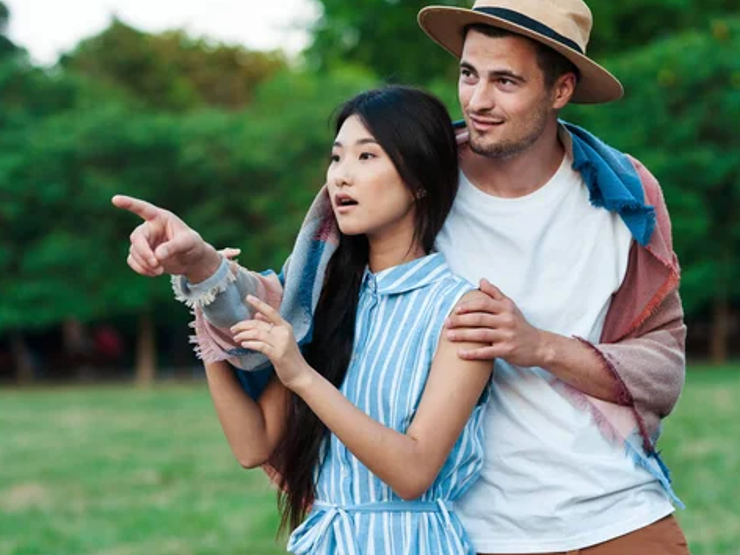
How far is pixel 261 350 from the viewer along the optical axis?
8.04ft

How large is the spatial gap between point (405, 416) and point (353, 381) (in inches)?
6.4

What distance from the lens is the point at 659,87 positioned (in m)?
22.3

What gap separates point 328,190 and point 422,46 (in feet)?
78.9

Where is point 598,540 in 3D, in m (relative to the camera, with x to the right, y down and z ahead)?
(0.53, 0.61, 2.88)

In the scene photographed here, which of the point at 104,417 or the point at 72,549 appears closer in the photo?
the point at 72,549

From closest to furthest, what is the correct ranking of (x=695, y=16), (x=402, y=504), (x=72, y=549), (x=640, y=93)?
(x=402, y=504) < (x=72, y=549) < (x=640, y=93) < (x=695, y=16)

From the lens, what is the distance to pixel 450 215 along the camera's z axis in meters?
3.02

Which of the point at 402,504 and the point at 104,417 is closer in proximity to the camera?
the point at 402,504

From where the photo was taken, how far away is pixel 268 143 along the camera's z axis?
23.1 m

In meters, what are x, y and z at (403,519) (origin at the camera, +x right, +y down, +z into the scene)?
(0.07, 0.52, 2.66)

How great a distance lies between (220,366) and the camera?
2.81 metres

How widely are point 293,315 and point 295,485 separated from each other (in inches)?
15.7

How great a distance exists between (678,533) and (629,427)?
307mm

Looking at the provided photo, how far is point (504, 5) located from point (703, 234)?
20.1 metres

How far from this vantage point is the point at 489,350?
259 centimetres

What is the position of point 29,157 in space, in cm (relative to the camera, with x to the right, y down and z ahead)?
(-641, -225, 2332)

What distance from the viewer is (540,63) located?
9.76 feet

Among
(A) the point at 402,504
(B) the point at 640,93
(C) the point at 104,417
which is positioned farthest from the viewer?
(B) the point at 640,93

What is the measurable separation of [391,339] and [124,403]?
16.4 meters

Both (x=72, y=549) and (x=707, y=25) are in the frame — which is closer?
(x=72, y=549)

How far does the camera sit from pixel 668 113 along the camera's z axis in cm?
2242

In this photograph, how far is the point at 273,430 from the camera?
2.90 metres
